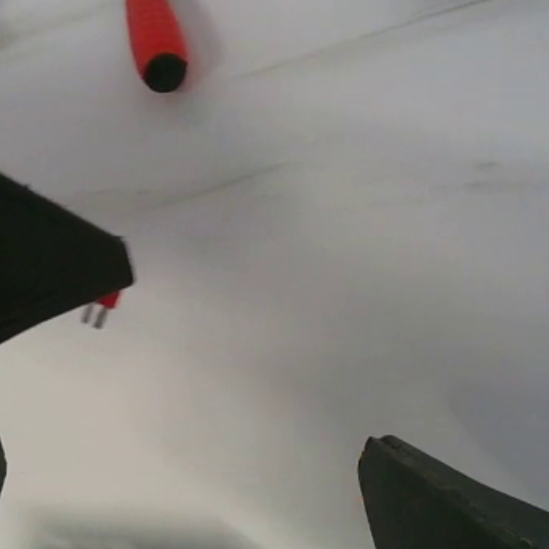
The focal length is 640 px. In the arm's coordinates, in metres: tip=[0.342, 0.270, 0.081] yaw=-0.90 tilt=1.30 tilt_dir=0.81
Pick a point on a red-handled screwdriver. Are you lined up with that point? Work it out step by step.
Red-handled screwdriver: at (158, 41)
Going straight down, the gripper lands at: (272, 499)
Offset right in the picture: about -0.028 m
Offset up in the picture: about 0.185 m
Picture right, in the arm's axes = (cos(yaw), sin(yaw)) = (cos(-0.90), sin(-0.90)) = (0.622, -0.783)
Picture up, in the arm's axes = (-sin(yaw), cos(yaw)) = (0.783, 0.622)
Move = offset right * picture right + offset up * picture up = -0.028 * (0.622, -0.783) + 0.185 * (0.783, 0.622) = (0.127, 0.137) m
Target = tip + move = (0.342, 0.270) + (0.127, 0.137) = (0.469, 0.407) m
Distance to move = sqrt(0.127^2 + 0.137^2) = 0.187 m
Lined up (within 0.02 m)? 0.187 >= 0.02, so no
